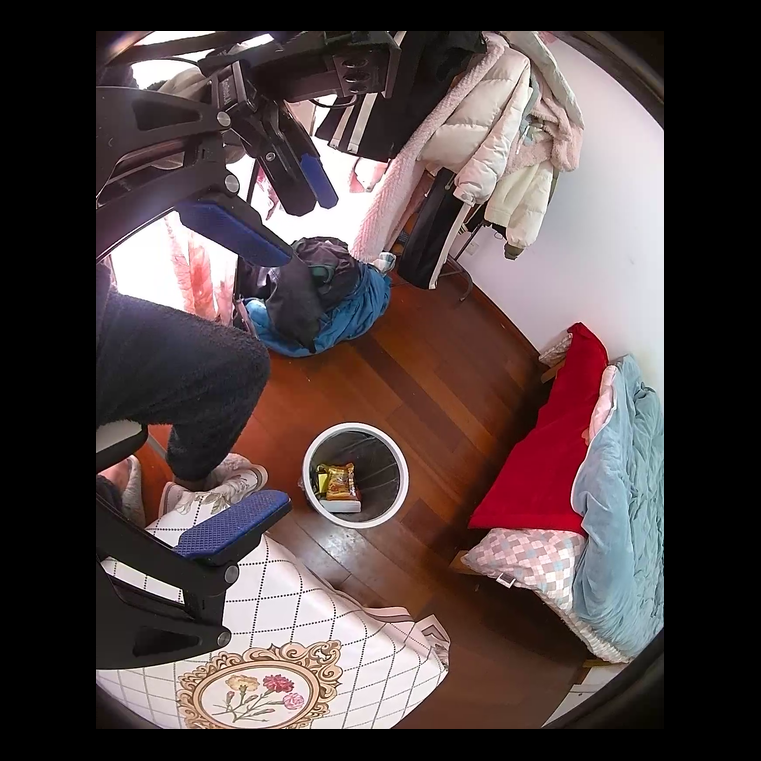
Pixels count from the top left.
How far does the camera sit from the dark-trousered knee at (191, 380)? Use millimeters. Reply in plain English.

I'd estimate 360 millimeters.

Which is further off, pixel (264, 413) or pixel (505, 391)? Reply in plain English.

Pixel (505, 391) is further.

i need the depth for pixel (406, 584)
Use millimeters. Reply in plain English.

I'd say 709 millimeters.

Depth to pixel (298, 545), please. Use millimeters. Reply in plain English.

It's 678 millimeters away.

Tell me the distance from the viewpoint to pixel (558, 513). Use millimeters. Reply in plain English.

I'd estimate 538 millimeters.

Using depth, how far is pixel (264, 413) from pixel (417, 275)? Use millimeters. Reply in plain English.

Estimated: 780 millimeters.

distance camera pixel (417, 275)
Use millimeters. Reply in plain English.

That's 1015 millimeters.

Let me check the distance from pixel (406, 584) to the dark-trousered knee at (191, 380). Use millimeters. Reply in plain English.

Somewhere around 881 millimeters.

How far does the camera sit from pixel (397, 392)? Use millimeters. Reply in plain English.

I'd say 1090 millimeters.

